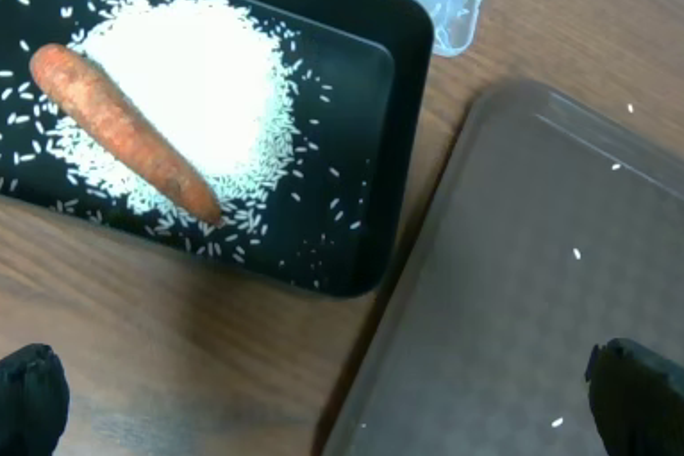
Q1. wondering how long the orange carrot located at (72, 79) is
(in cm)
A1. 12.7 cm

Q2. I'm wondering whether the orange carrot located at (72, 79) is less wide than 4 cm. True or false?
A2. True

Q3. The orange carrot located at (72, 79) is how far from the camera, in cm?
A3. 29.3 cm

